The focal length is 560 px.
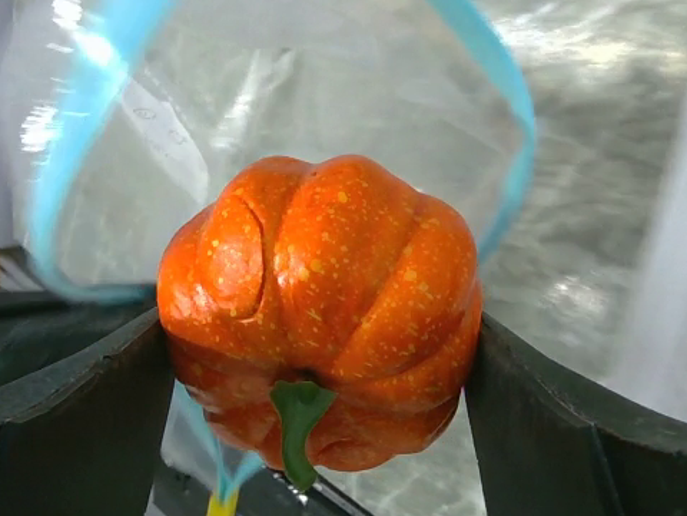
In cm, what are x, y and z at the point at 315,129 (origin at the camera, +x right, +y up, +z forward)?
(-1.7, 7.8, 34.2)

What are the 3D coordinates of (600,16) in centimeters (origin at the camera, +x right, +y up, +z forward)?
(11.1, 10.4, 24.1)

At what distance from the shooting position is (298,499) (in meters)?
0.41

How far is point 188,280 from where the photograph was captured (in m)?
0.12

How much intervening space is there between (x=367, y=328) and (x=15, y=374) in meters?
0.11

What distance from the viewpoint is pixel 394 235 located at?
0.11 meters

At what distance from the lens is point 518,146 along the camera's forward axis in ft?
0.88

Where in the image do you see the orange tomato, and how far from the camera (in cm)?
(319,306), 10.8 cm

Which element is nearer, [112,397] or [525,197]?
[112,397]

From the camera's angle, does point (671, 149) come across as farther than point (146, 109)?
No

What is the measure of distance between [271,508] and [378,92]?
1.029 ft

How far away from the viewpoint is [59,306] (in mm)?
166

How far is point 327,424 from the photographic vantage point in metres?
0.13

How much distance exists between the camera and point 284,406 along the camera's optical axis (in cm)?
11.8

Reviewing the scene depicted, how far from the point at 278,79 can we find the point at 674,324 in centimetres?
27.6

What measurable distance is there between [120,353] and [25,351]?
6.8 centimetres

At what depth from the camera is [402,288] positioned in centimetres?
11.0

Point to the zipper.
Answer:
(99, 42)
